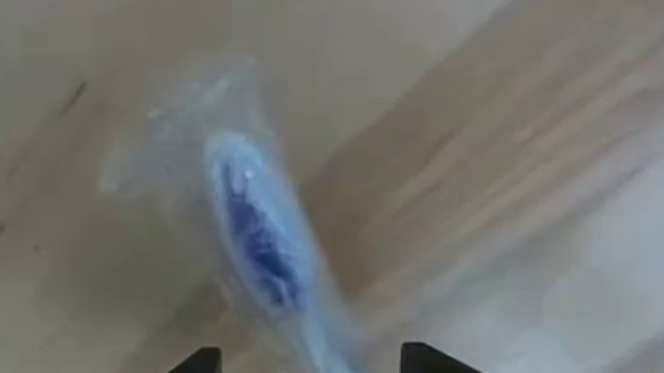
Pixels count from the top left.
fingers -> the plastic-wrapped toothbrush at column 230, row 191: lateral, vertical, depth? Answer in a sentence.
The gripper-frame move from the fingertips to the plastic-wrapped toothbrush at column 230, row 191 is 0.6 inches to the left, 1.2 inches up and 0.2 inches forward.
